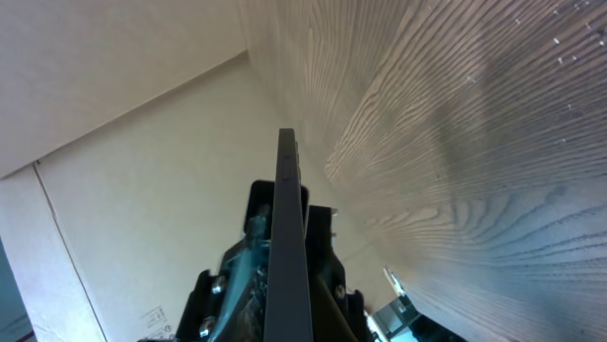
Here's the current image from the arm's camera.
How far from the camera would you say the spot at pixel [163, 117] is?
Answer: 35.2in
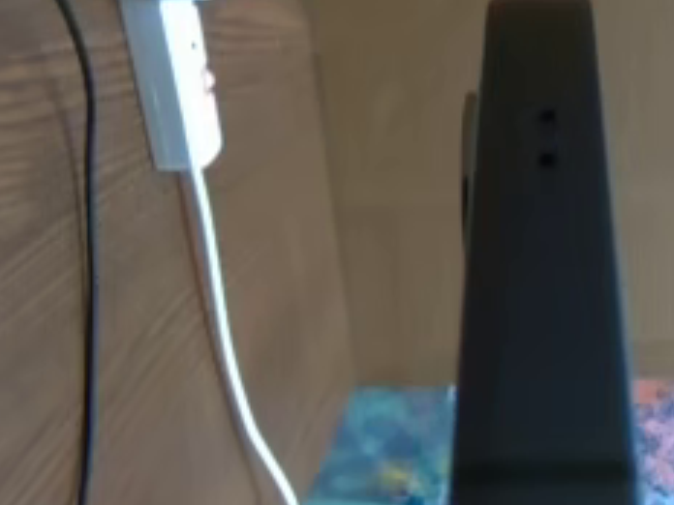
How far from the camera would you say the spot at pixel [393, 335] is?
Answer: 42.0in
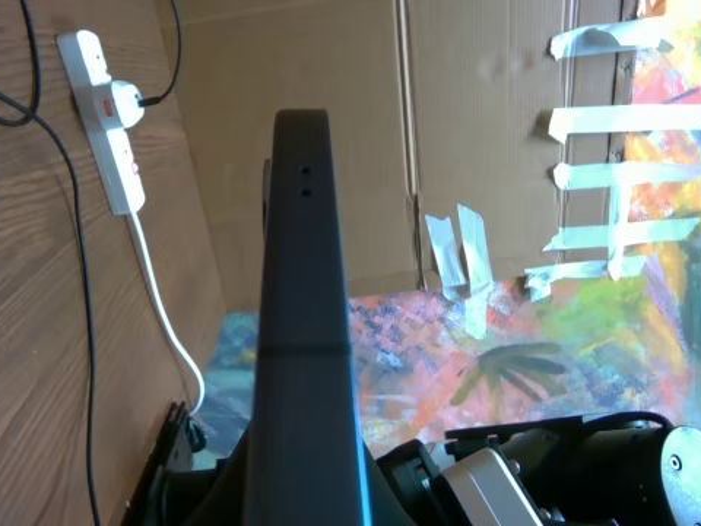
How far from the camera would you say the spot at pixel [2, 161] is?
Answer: 14.4in
